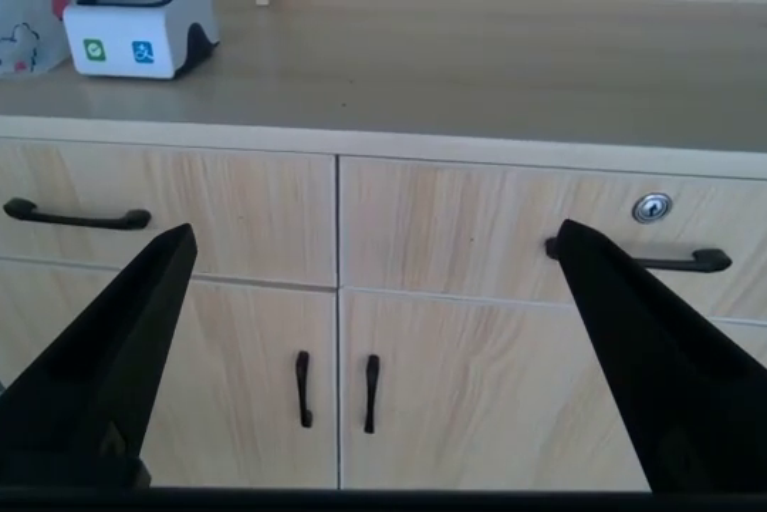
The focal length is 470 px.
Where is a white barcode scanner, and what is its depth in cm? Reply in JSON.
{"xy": [137, 37], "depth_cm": 38.6}
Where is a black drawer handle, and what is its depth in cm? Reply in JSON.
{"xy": [20, 208], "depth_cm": 40.0}
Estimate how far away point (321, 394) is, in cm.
55.6
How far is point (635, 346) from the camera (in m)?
0.089
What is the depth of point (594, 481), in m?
0.635
